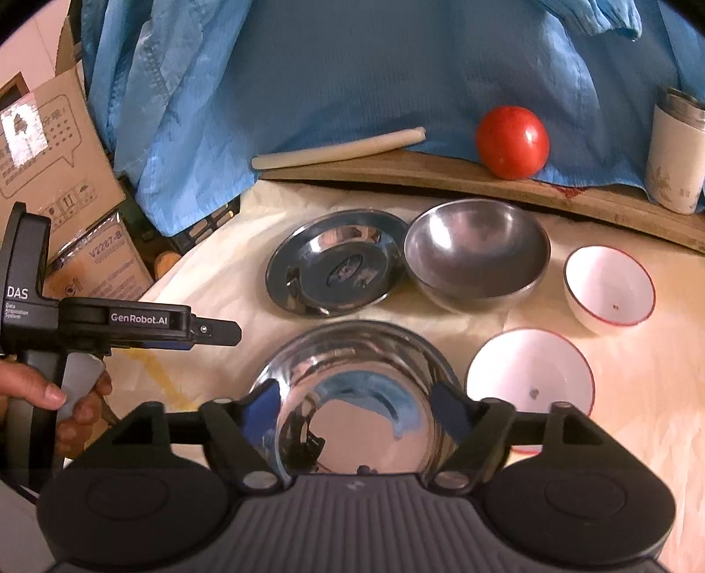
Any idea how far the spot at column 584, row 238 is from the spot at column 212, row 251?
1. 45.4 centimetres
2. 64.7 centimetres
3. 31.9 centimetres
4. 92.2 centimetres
1
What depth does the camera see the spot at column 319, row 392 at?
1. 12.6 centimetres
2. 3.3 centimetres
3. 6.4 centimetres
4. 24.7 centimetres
4
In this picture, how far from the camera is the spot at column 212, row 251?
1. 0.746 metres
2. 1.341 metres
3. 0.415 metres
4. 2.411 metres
3
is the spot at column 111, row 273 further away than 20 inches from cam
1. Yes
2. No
2
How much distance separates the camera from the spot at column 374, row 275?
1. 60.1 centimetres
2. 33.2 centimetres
2
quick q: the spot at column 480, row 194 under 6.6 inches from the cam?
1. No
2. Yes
1
